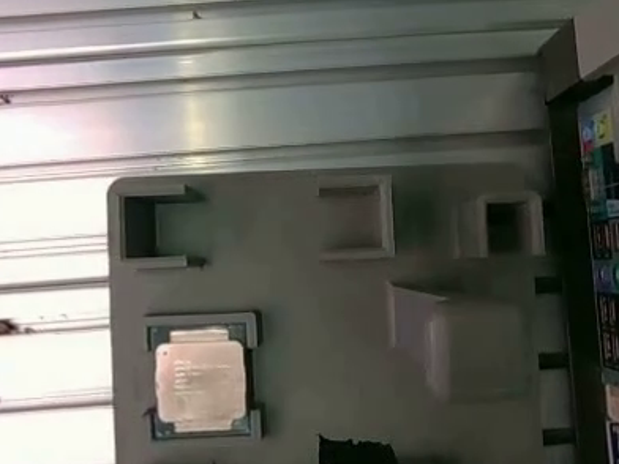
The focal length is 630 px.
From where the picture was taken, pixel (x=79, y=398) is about 323 mm away.
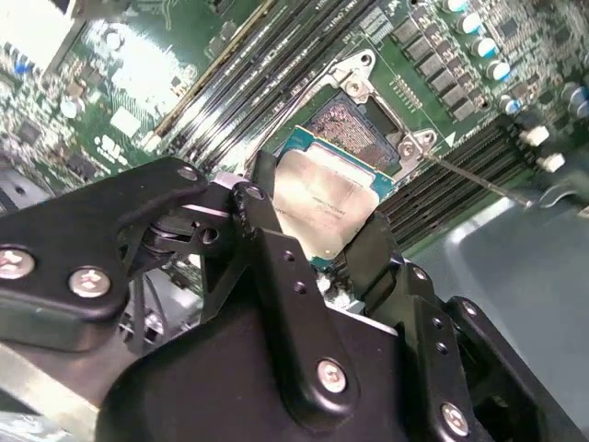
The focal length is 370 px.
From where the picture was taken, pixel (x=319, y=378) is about 62 mm away.
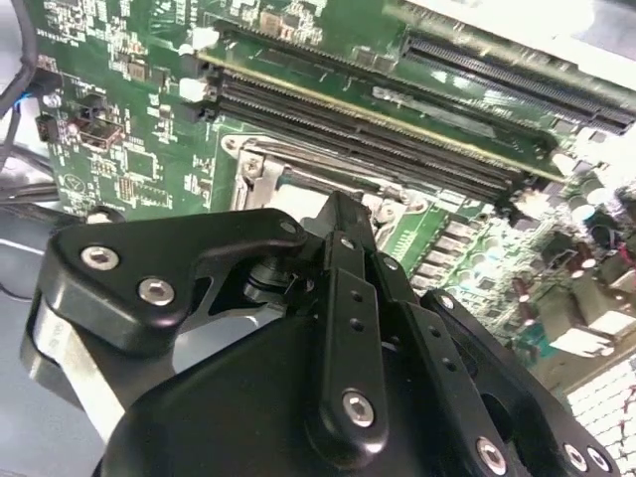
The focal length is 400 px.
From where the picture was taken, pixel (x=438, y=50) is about 138 mm away.
